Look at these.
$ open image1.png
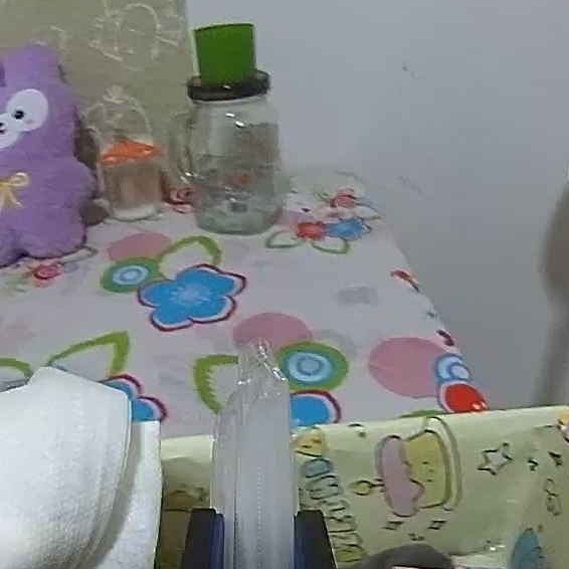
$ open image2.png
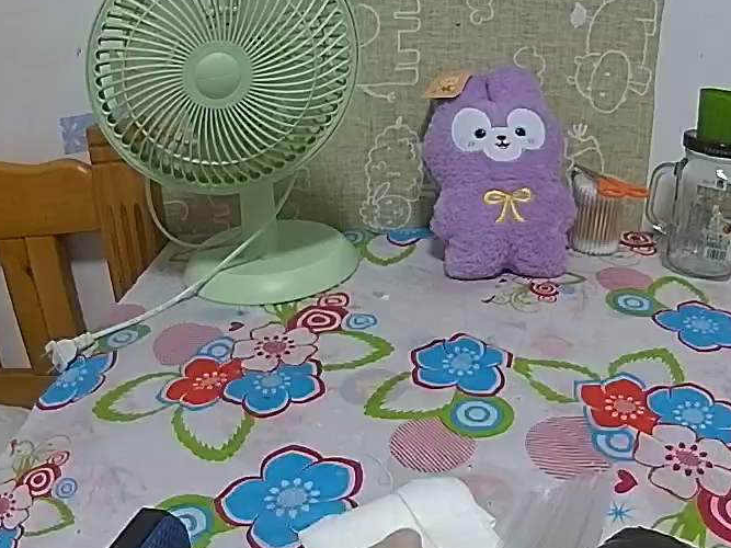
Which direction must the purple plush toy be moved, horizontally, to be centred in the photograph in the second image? Left.
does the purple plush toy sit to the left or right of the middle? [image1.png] Left.
